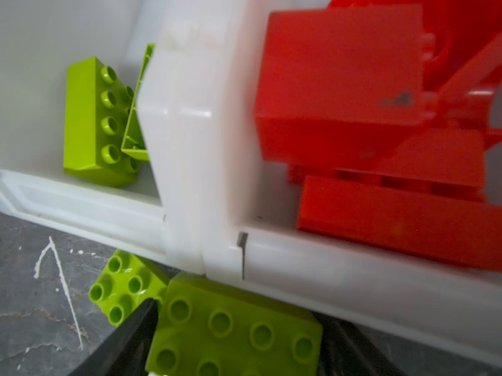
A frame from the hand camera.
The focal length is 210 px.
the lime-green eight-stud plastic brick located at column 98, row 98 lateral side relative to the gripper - left
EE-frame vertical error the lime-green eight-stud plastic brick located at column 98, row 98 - 7.6 centimeters up
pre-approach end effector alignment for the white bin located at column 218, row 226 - 0.5 centimeters to the left, 4.9 centimeters up
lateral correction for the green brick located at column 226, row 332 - 0.3 centimeters to the left
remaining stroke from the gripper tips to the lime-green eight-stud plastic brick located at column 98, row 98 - 6.4 centimeters
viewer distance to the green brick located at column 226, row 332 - 7.2 centimeters
